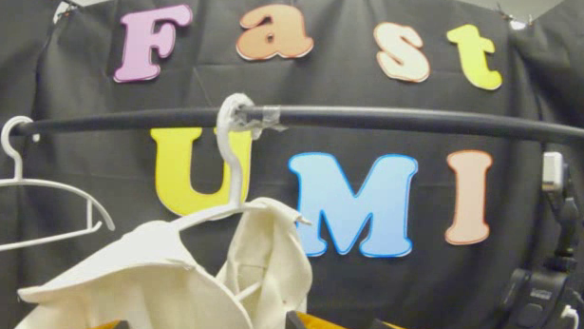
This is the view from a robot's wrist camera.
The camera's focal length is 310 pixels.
Q1. depth check: the black rail at pixel column 405, row 121 beyond point column 180, row 213? Return a boolean.
A1. False

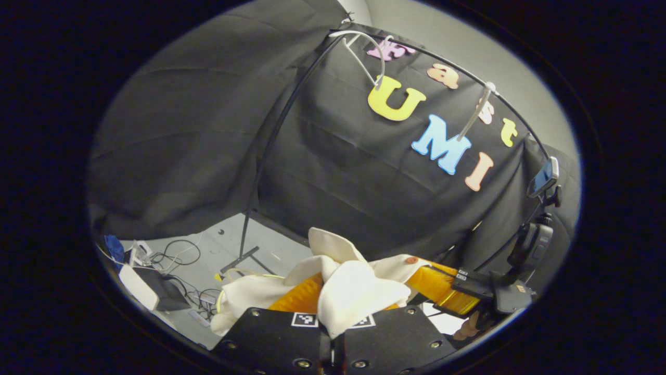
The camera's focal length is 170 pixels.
Q2. depth check: point column 427, row 257 beyond point column 294, row 71? Return a boolean.
A2. True

